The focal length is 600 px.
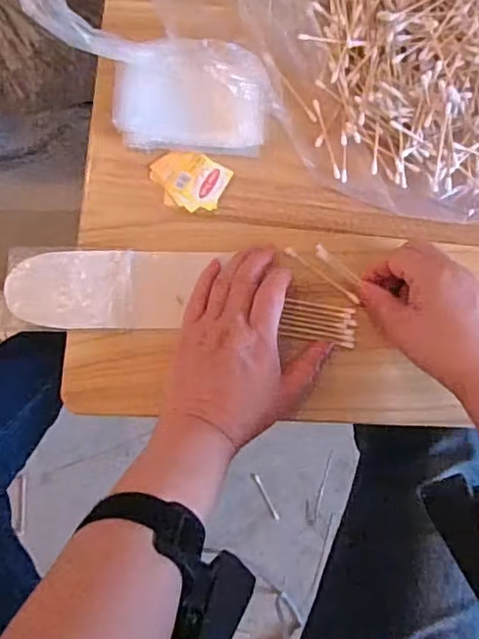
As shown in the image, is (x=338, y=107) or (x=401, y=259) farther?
(x=338, y=107)

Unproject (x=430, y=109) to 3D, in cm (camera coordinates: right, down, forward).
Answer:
(15.7, -17.3, 46.9)

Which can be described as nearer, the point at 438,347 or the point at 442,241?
the point at 438,347

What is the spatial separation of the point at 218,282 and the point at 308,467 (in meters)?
0.571

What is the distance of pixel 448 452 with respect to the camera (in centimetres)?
54.2

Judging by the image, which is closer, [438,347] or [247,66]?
[438,347]

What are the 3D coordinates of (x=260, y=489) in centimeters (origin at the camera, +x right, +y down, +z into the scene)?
(3.3, 26.0, 94.8)

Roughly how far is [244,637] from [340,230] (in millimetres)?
665

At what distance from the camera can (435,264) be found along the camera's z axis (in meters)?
0.412

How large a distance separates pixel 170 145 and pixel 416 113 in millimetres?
203

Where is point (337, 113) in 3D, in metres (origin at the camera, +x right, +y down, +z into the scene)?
(0.082, -0.172, 0.481)

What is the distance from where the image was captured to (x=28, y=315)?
46.1 cm

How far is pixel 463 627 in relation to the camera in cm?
46.9

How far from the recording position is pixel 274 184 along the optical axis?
485mm

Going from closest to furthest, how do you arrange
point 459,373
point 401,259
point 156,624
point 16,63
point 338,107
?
point 156,624 → point 459,373 → point 401,259 → point 338,107 → point 16,63

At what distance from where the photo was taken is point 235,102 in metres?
0.450

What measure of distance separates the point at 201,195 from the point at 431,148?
195 millimetres

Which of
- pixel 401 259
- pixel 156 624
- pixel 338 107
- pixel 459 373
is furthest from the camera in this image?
pixel 338 107

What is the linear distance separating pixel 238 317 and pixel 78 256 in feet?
0.447

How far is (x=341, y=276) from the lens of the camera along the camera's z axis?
0.464 meters

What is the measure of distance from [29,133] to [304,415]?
713mm

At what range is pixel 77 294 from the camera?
0.460 m

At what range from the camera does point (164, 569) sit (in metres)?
0.327
